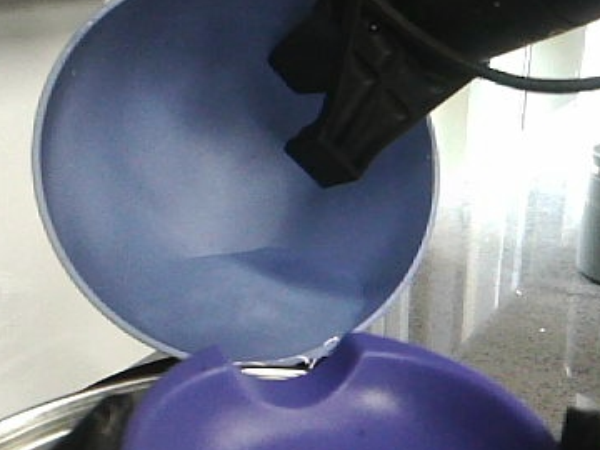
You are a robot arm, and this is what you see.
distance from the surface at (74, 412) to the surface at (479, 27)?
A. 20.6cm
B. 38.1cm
A. 20.6cm

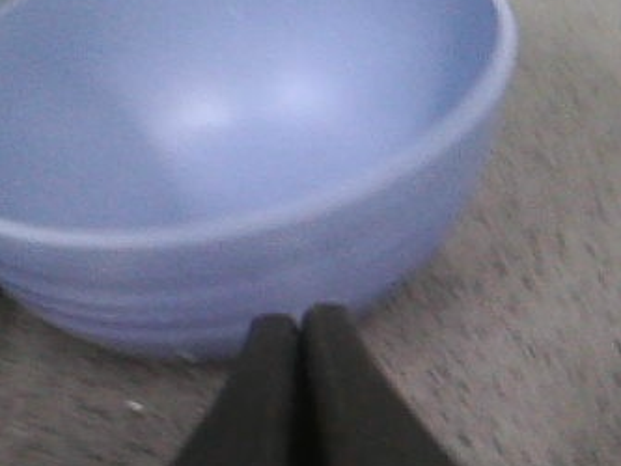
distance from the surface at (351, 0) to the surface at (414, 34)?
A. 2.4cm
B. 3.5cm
A. 2.4cm

